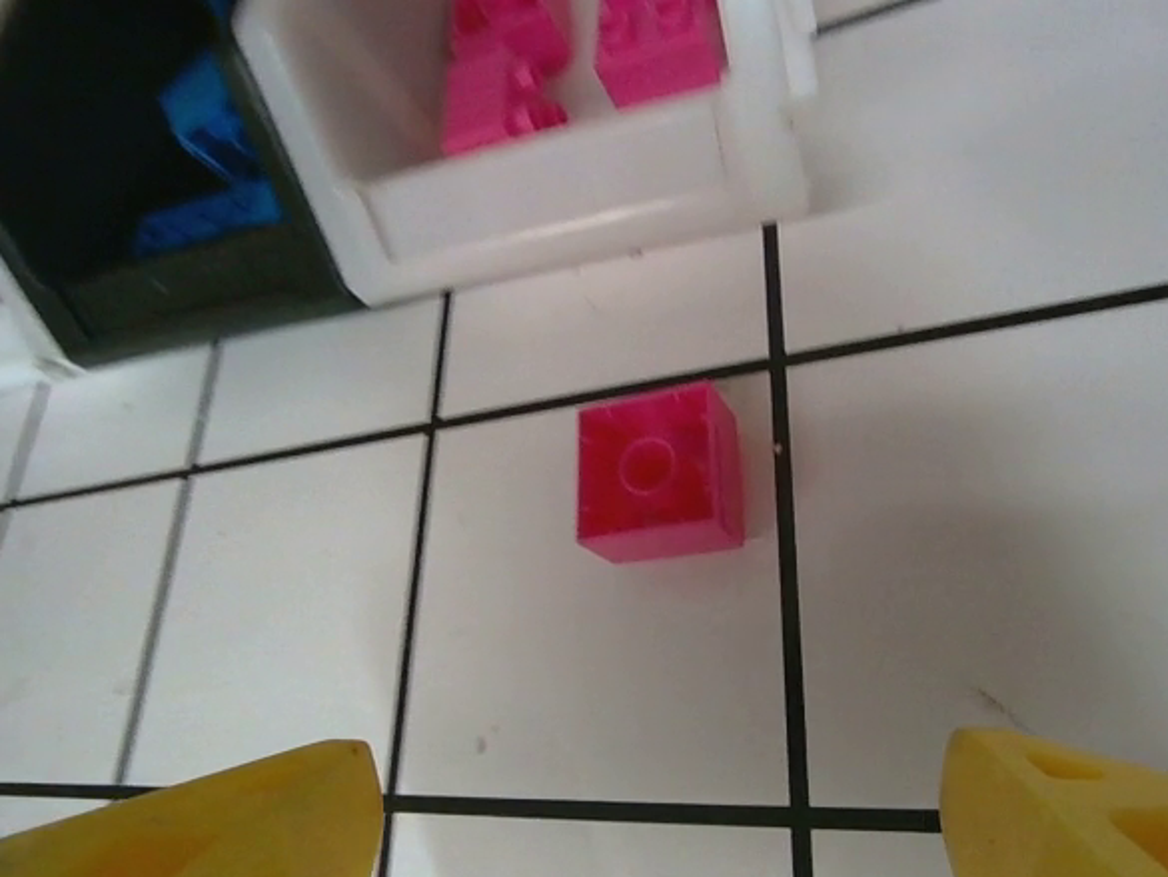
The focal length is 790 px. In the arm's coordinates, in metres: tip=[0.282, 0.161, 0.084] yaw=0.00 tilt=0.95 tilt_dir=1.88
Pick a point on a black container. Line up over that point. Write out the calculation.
Black container: pixel (94, 160)
Going straight down, the gripper lands at: (804, 801)
Error right in the picture ≈ -0.202 m
Error up in the picture ≈ 0.202 m
Picture right, in the arm's axes = (cos(yaw), sin(yaw)) = (cos(0.00), sin(0.00)) = (1.000, 0.000)
Picture up, in the arm's axes = (-sin(yaw), cos(yaw)) = (0.000, 1.000)
Move = error right × picture right + error up × picture up = -0.202 × (1.000, 0.000) + 0.202 × (0.000, 1.000) = (-0.202, 0.202) m
Goal = tip + move = (0.282, 0.161) + (-0.202, 0.202) = (0.080, 0.363) m
Distance to move = √((-0.202)² + 0.202²) = 0.286 m
Already lined up (within 0.02 m)? 0.286 ≥ 0.02, so no
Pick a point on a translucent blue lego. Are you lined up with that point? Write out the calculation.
Translucent blue lego: pixel (250, 204)
Going straight down, the gripper lands at: (804, 801)
Error right in the picture ≈ -0.152 m
Error up in the picture ≈ 0.182 m
Picture right, in the arm's axes = (cos(yaw), sin(yaw)) = (cos(0.00), sin(0.00)) = (1.000, 0.000)
Picture up, in the arm's axes = (-sin(yaw), cos(yaw)) = (0.000, 1.000)
Move = error right × picture right + error up × picture up = -0.152 × (1.000, 0.000) + 0.182 × (0.000, 1.000) = (-0.152, 0.182) m
Goal = tip + move = (0.282, 0.161) + (-0.152, 0.182) = (0.130, 0.343) m
Distance to move = √((-0.152)² + 0.182²) = 0.237 m
Lined up (within 0.02 m)? 0.237 ≥ 0.02, so no
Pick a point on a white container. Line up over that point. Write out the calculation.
White container: pixel (348, 70)
Going straight down, the gripper lands at: (804, 801)
Error right in the picture ≈ -0.083 m
Error up in the picture ≈ 0.173 m
Picture right, in the arm's axes = (cos(yaw), sin(yaw)) = (cos(0.00), sin(0.00)) = (1.000, 0.000)
Picture up, in the arm's axes = (-sin(yaw), cos(yaw)) = (0.000, 1.000)
Move = error right × picture right + error up × picture up = -0.083 × (1.000, 0.000) + 0.173 × (0.000, 1.000) = (-0.083, 0.173) m
Goal = tip + move = (0.282, 0.161) + (-0.083, 0.173) = (0.199, 0.334) m
Distance to move = √((-0.083)² + 0.173²) = 0.192 m
Already lined up (within 0.02 m)? 0.192 ≥ 0.02, so no
